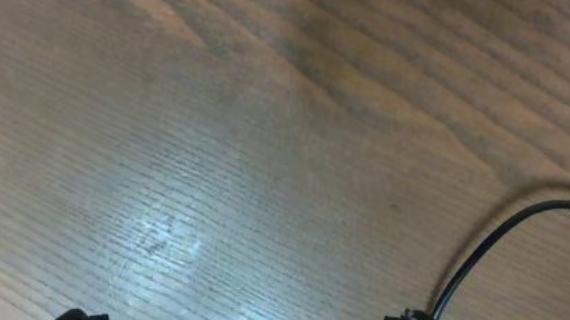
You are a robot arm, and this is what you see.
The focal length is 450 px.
Give the depth of the point at (x=378, y=102) relative to the camera. Answer in cm.
23.3
Range to the point at (x=282, y=17)? Answer in cm.
22.7
In three-dimensional space, how far apart are the point at (x=177, y=191) and the point at (x=282, y=17)? Answer in cm.
10.4
What's the depth to the point at (x=569, y=61)? Answer in cm.
23.1
Tell me the distance from the viewpoint to the point at (x=177, y=191). Answer in cm.
23.8
